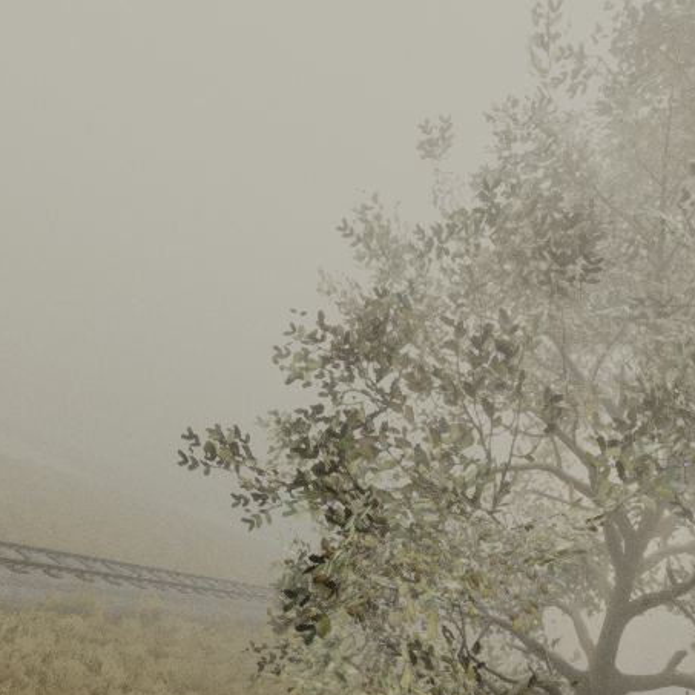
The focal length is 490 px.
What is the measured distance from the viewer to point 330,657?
8.32 m

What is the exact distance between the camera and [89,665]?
11107mm

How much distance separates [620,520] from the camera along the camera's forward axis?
28.3 feet

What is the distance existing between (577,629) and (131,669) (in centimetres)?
1025

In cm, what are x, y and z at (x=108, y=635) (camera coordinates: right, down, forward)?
(-617, 758, 1274)

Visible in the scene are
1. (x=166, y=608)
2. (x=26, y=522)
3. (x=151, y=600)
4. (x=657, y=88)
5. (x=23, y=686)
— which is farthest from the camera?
(x=26, y=522)

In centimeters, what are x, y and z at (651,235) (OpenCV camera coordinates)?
(550, -198, 860)

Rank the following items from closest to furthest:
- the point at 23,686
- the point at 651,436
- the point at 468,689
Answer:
the point at 468,689
the point at 651,436
the point at 23,686

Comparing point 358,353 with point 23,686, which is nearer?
point 358,353

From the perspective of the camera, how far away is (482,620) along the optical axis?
9784 mm

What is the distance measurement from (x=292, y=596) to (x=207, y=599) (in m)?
16.7

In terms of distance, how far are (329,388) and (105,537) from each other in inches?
870

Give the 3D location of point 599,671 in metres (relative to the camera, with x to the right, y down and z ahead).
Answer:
(4.63, 5.96, 8.11)

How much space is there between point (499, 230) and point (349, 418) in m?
3.47

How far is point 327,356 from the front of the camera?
686 centimetres

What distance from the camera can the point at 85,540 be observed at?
21.4 metres

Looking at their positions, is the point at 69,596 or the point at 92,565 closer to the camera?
the point at 69,596

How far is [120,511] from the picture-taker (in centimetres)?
3389

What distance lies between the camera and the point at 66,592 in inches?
554

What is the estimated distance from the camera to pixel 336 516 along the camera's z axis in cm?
543

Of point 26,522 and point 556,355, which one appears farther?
point 26,522
